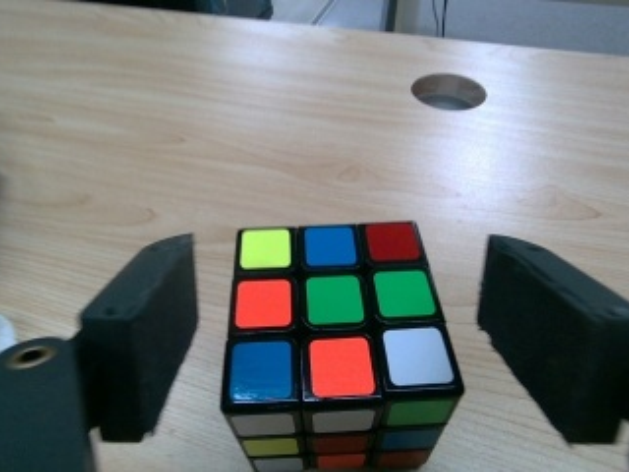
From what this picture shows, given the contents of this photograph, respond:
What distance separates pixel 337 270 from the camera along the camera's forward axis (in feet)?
0.393

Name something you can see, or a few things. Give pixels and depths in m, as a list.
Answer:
- scrambled cube (335, 329): 0.108 m

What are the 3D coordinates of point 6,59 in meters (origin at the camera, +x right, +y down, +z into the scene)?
(-0.254, -0.145, 0.343)

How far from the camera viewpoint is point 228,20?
0.387 metres

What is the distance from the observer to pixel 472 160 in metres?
0.245

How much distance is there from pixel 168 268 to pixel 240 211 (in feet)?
0.468

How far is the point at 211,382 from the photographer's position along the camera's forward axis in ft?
0.519

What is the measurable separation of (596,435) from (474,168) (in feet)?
0.620

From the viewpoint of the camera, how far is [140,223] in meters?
0.215

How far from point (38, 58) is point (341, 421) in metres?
0.387

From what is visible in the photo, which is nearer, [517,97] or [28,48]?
[517,97]

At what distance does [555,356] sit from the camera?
0.075 metres

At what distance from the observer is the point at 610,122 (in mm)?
268

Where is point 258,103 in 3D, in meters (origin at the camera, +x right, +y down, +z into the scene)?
(-0.038, -0.090, 0.290)

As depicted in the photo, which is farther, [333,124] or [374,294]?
[333,124]

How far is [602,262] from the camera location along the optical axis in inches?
7.63

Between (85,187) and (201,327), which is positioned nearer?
(201,327)

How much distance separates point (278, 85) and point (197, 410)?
0.231 metres
